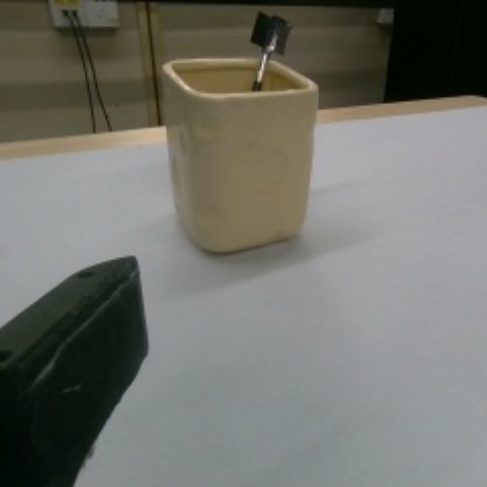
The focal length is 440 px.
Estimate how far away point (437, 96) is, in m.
1.563
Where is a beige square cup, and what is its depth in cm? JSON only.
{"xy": [240, 130], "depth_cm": 24.7}
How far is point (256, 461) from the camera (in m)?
0.186
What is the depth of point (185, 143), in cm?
25.8
